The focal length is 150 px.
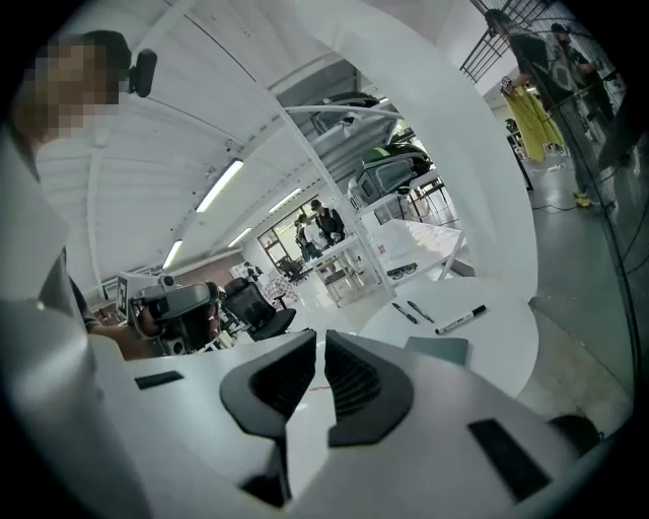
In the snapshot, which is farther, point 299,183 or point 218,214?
point 299,183

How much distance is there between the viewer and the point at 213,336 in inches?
6.96

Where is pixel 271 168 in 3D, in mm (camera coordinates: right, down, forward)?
(-1205, -1962, 3050)

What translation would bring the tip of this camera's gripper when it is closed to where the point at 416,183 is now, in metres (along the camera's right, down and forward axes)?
(0.430, -0.389, 0.503)

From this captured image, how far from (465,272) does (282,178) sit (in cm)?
420.7

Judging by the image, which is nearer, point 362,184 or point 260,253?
point 362,184

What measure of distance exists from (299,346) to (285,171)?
419.6 centimetres

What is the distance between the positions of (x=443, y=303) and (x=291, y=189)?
4.334 metres

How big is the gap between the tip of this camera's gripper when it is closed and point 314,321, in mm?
2322

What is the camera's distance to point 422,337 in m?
0.341

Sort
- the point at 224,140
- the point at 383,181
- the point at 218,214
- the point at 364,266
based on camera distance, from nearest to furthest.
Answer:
the point at 383,181, the point at 224,140, the point at 364,266, the point at 218,214

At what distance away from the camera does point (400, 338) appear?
387mm

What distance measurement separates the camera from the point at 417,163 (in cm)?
62.3

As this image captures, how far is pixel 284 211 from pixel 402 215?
313.3cm

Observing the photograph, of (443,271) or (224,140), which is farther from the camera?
(224,140)

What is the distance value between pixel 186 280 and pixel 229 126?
438.7 centimetres

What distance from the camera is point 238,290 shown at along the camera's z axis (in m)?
1.767

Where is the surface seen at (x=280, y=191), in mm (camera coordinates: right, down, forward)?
(-1255, -1833, 4013)

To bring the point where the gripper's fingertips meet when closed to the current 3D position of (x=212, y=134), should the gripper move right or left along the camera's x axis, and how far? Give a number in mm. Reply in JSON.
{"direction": "left", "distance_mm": 1481}

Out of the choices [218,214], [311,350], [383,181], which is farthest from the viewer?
[218,214]

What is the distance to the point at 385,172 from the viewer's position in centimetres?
63.9

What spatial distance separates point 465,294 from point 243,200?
436.6 centimetres

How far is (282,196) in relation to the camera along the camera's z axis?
4044mm

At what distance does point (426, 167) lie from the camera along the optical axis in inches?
24.89

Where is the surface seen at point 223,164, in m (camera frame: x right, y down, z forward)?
(-1.699, -1.535, 2.058)

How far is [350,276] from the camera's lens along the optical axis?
7.371 feet

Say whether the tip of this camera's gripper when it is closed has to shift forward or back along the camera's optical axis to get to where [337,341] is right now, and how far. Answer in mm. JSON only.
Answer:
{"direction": "back", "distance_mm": 19}
